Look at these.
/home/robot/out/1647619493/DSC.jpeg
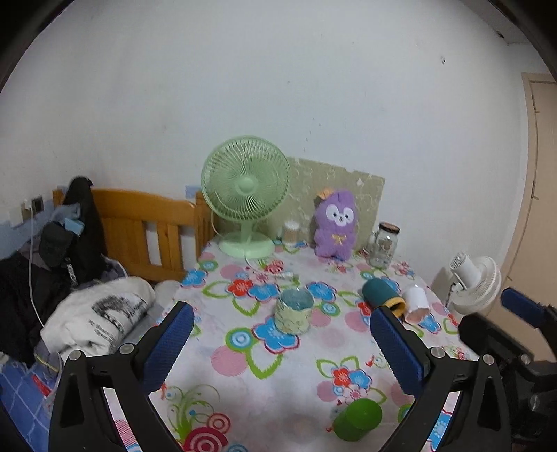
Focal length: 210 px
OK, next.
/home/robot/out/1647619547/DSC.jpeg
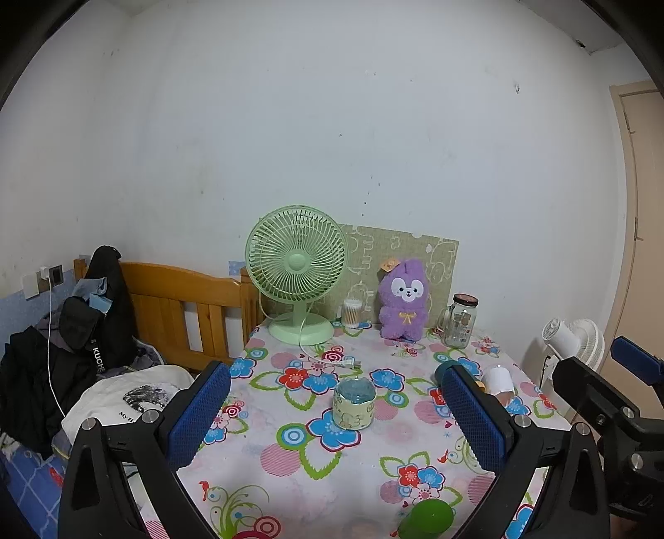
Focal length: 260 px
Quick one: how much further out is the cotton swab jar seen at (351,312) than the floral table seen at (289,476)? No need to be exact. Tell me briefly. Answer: 450 millimetres.
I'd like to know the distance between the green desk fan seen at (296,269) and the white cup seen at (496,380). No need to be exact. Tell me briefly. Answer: ~450 millimetres
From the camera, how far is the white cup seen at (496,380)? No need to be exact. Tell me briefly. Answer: 388 millimetres from the camera.
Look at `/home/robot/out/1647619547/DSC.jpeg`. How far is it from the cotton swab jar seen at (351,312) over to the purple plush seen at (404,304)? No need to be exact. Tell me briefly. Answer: It comes to 151 millimetres.
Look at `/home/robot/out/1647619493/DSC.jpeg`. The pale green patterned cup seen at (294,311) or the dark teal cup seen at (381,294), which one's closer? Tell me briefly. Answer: The pale green patterned cup sits closer.
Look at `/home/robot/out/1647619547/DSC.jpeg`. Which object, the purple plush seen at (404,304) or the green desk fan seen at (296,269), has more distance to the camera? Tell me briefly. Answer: My answer is the purple plush.
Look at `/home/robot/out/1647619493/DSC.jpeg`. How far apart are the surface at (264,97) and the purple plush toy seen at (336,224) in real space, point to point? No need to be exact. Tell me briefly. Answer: 464 millimetres or so.
